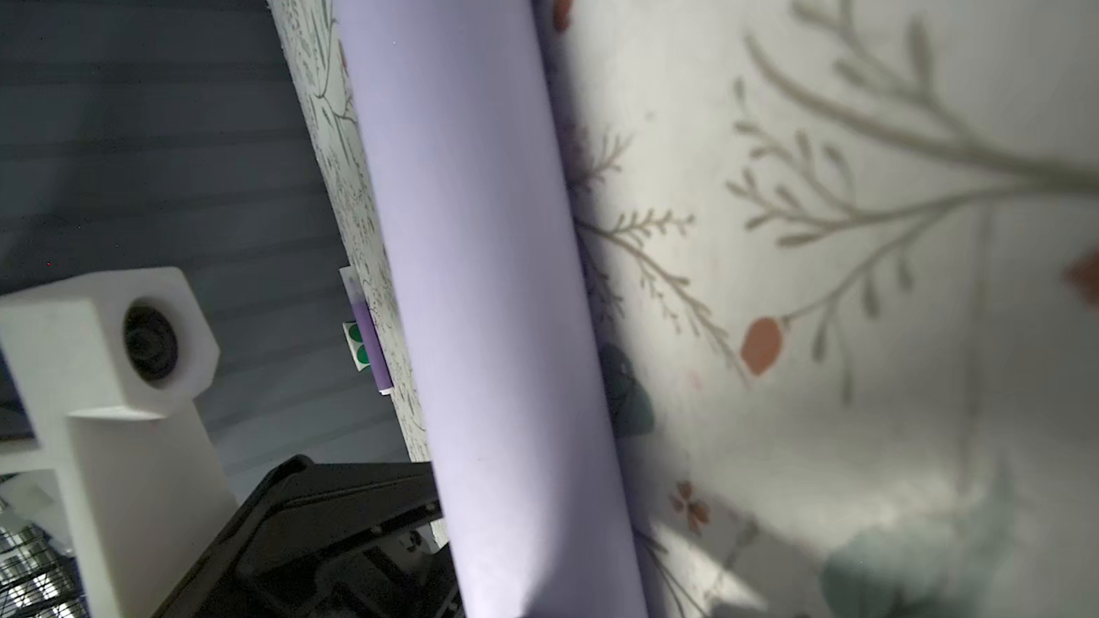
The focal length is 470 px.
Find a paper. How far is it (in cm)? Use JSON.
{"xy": [488, 329], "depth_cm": 8.0}
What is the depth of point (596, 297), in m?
0.093
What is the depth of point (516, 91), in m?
0.078
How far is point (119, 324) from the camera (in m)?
0.112
